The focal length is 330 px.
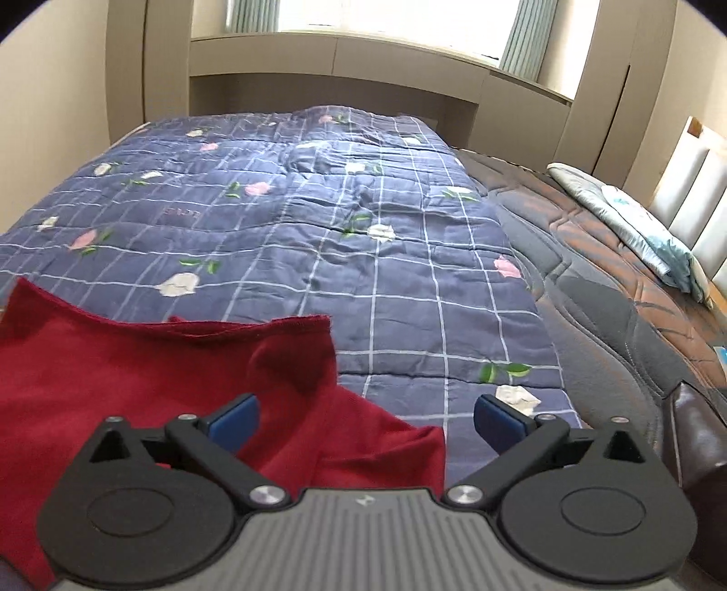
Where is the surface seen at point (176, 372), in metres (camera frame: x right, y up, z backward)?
(-0.151, -0.044, -0.237)

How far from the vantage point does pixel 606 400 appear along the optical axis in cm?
33.8

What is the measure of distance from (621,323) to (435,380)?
427 millimetres

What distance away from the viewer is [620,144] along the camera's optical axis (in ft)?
4.273

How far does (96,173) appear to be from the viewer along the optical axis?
54.2 centimetres

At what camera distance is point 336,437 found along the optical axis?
220 mm

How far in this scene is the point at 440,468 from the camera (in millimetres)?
205

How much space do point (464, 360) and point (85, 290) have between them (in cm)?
44.5

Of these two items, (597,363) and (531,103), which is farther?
(531,103)

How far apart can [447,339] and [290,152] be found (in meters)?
0.584

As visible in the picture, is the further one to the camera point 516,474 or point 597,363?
point 597,363

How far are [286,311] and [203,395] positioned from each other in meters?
0.123

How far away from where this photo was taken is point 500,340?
13.25 inches

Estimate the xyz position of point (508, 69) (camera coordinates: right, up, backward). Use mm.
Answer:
(834, 1459, -1472)

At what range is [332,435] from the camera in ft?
0.717

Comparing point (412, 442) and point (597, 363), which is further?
point (597, 363)

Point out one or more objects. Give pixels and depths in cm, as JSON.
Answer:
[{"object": "light folded cloth", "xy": [636, 222], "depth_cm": 74.6}, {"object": "quilt", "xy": [363, 236], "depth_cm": 44.0}, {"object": "bare dark mattress", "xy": [604, 291], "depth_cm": 53.2}]

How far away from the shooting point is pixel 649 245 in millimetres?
678
